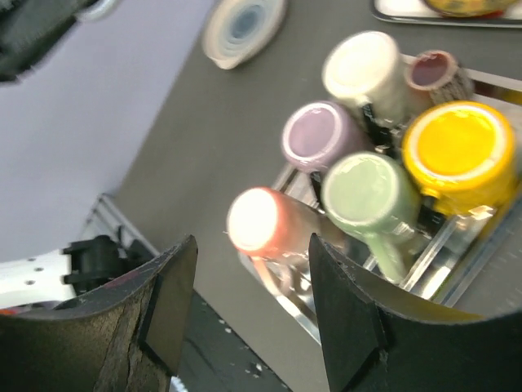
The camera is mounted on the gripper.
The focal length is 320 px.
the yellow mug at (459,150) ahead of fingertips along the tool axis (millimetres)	122
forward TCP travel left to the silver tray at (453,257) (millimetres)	79
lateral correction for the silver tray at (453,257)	right
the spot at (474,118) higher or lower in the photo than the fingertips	higher
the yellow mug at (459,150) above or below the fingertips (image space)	above
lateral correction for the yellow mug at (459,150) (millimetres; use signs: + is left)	-172
